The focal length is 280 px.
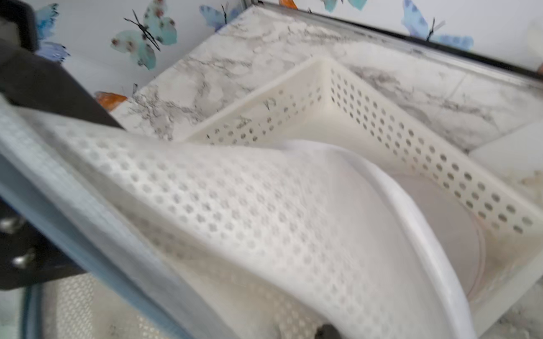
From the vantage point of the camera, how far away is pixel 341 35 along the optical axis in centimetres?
56.3

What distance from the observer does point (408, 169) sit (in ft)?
1.125

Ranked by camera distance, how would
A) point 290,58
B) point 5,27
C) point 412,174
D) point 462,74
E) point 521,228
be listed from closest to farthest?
point 5,27 < point 521,228 < point 412,174 < point 462,74 < point 290,58

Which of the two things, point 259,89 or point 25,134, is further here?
point 259,89

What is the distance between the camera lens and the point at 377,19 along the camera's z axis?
56.0 centimetres

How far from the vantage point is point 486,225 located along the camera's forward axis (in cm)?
27.2

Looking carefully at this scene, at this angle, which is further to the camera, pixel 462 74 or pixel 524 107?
pixel 462 74

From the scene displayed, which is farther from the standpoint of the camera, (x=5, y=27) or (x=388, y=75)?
(x=388, y=75)

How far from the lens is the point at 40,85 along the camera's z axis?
3.01 inches

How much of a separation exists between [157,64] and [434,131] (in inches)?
23.60

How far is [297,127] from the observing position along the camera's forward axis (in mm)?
441

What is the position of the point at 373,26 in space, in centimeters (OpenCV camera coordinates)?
(21.1, -27.1, 57.7)

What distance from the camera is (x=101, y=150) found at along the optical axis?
0.232 ft

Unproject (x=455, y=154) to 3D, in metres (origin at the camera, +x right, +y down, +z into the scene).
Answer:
(0.184, -0.014, 0.270)

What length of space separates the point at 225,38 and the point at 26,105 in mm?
635

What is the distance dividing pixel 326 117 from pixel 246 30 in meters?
0.331

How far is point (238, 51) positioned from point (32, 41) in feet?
1.794

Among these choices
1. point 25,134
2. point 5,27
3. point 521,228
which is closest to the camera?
point 25,134

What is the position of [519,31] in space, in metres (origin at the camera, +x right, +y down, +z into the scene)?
(0.371, -0.191, 0.406)

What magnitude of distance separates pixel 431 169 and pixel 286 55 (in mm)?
362

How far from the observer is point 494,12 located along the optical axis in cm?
41.6

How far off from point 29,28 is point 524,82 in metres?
0.555

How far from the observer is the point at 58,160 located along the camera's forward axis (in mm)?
65
